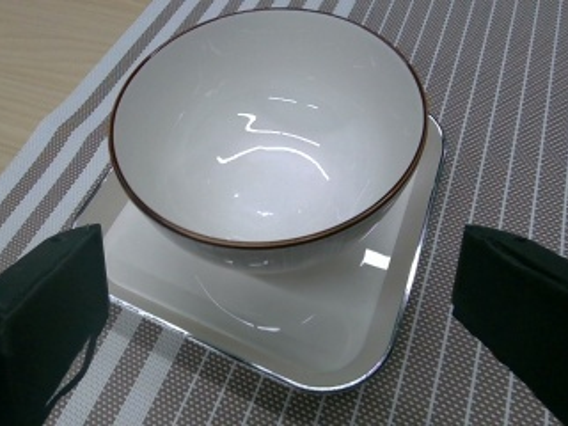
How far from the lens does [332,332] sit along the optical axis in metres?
0.167

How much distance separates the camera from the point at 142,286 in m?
0.178

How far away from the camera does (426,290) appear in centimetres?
17.7

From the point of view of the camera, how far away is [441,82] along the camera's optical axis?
0.240 m

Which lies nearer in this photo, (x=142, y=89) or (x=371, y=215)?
(x=371, y=215)

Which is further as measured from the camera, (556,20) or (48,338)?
(556,20)

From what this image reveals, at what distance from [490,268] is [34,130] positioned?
259 millimetres

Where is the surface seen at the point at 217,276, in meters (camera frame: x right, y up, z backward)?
(-0.032, -0.030, -0.180)

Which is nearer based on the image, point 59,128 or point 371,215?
point 371,215

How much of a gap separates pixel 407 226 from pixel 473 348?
0.190ft

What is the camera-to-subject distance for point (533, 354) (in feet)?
0.245

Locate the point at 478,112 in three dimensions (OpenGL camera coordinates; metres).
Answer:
(0.108, 0.056, -0.227)

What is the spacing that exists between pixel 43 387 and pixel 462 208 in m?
0.188

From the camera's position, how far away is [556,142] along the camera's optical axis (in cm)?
21.5

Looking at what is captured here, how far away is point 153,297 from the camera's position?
0.176 meters

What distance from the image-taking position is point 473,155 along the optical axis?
21.3 centimetres

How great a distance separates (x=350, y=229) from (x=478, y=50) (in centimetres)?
19.6

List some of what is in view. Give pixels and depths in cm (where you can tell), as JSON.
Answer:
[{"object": "striped mat", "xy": [510, 114], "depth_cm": 22.6}, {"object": "small bowl", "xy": [270, 125]}, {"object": "square plate", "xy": [332, 347], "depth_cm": 16.4}]
